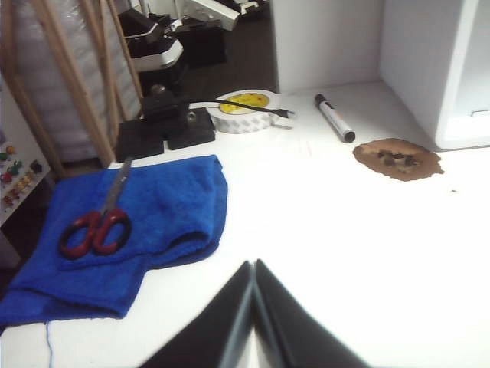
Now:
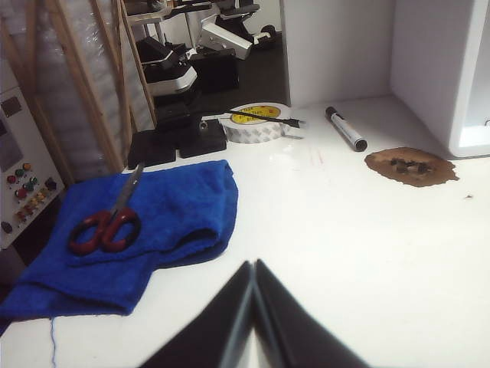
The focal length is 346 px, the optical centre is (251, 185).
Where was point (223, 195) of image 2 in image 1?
[213, 193]
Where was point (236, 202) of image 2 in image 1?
[226, 198]
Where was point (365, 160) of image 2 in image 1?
[353, 152]
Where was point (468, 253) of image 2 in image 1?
[451, 250]
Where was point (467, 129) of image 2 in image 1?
[453, 119]
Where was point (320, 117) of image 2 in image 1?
[309, 105]
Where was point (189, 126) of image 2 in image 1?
[177, 117]
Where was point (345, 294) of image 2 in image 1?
[334, 293]
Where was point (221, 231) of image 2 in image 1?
[212, 233]
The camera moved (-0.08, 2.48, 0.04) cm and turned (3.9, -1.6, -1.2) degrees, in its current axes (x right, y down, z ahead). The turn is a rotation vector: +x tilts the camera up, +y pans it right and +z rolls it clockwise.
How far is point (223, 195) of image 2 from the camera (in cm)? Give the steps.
Same point in image 1: (213, 193)
Lens distortion: small
With the camera's turn undone = (213, 193) rotated by (-3.9, 1.6, 1.2) degrees = (222, 216)
Shift in y = 216 − 195 = 21 px
Pixels from centre = 216 − 185 = 31 px
Depth = (focal length × move down − pixels from centre × move ahead) ÷ shift = (346 × 2.48 − 31 × 0.04) ÷ 21 = (858.08 − 1.24) ÷ 21 = 856.84 ÷ 21 = 40.8 cm
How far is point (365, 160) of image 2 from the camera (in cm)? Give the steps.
Same point in image 1: (353, 152)
Lens distortion: small
With the camera's turn undone = (353, 152) rotated by (-3.9, 1.6, 1.2) degrees = (364, 178)
Shift in y = 178 − 160 = 18 px
Pixels from centre = 178 − 185 = -7 px
Depth = (focal length × move down − pixels from centre × move ahead) ÷ shift = (346 × 2.48 − (-7) × 0.04) ÷ 18 = (858.08 − (-0.28)) ÷ 18 = 858.36 ÷ 18 = 47.7 cm
